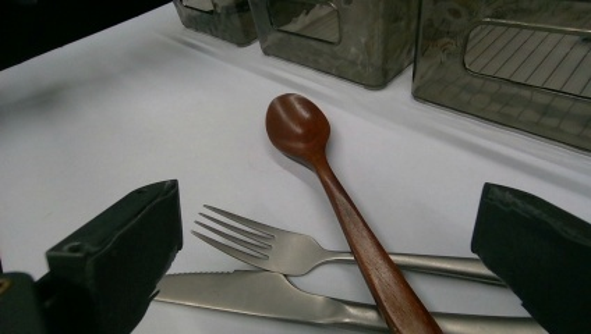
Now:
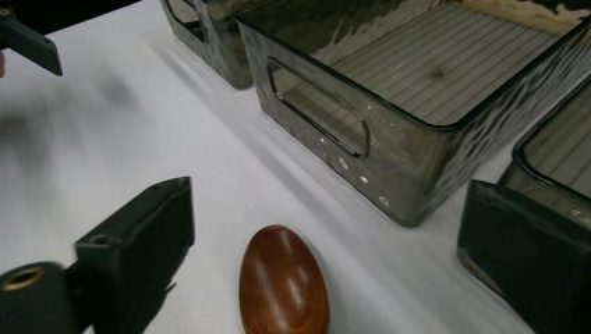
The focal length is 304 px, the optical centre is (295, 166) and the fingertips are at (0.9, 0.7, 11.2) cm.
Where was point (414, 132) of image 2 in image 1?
out of view
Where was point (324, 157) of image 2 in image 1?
[313, 65]
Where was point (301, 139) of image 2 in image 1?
[296, 59]
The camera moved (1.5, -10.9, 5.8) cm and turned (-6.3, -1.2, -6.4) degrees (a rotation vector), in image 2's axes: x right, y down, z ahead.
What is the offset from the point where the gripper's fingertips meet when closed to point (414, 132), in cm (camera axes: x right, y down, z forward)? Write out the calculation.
Match in image 1: out of view, so can't triangulate
Depth ≈ 11.6 cm
Right of the camera = (x − centre x) × depth / focal length = (414 − 295) × 11.6 / 304 = 4.5 cm
Down from the camera = (y − centre y) × depth / focal length = (132 − 166) × 11.6 / 304 = -1.3 cm
From the fingertips = (right, down, depth) − fingertips = (4.5, -1.3, 11.6) − (0.9, 0.7, 11.2) = (3.6, -2.0, 0.4) cm
If I closed now, would that point be between the fingertips? maybe
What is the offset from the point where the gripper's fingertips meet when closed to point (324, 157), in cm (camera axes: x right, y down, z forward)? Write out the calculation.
Match in image 1: (313, 65)
Lens distortion: small
With the camera's turn undone = (313, 65) rotated by (6.3, 1.2, 6.4) degrees = (334, 29)
Shift in y = 29 − 157 = -128 px
Pixels from centre = 29 − 166 = -137 px
Depth = (focal length × move down − pixels from centre × move ahead) / shift = (304 × (-10.9) − (-137) × 5.8) / (-128) = (-3313.6 − (-794.6)) / (-128) = -2519 / (-128) = 19.7 cm
Right of the camera = (x − centre x) × depth / focal length = (324 − 295) × 19.7 / 304 = 1.9 cm
Down from the camera = (y − centre y) × depth / focal length = (157 − 166) × 19.7 / 304 = -0.6 cm
From the fingertips = (right, down, depth) − fingertips = (1.9, -0.6, 19.7) − (0.9, 0.7, 11.2) = (1.0, -1.3, 8.5) cm
If I closed now, would that point be between the fingertips? no
